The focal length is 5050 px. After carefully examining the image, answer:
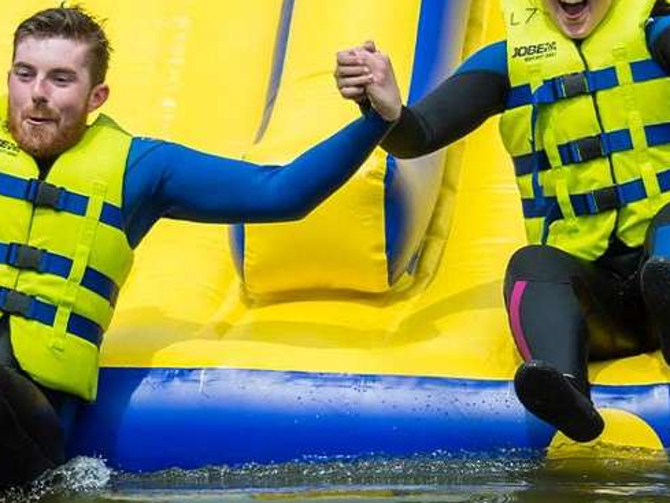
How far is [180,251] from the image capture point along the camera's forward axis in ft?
28.4

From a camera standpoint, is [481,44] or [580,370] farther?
[481,44]

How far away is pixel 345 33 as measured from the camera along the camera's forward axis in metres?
8.58

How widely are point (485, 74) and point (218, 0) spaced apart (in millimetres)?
1800

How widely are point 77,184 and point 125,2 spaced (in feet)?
7.06

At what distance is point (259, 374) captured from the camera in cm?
757

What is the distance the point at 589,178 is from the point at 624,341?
0.26m

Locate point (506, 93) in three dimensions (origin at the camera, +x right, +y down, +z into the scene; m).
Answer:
(0.27, -0.25, 7.86)

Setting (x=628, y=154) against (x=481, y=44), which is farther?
(x=481, y=44)

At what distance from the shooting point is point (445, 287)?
27.2 feet

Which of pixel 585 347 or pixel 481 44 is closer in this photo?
pixel 585 347

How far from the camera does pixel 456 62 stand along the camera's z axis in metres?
8.93

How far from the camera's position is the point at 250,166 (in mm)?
7490

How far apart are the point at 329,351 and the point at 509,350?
10.8 inches

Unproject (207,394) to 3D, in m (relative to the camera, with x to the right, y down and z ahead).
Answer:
(-0.19, 0.21, 7.55)

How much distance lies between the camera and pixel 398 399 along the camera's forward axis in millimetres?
7463

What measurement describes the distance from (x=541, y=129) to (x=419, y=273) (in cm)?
69

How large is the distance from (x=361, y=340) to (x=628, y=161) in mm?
510

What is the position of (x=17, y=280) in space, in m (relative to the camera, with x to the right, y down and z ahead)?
(-0.47, 0.04, 7.39)

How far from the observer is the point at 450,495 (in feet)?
23.5

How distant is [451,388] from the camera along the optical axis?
748cm
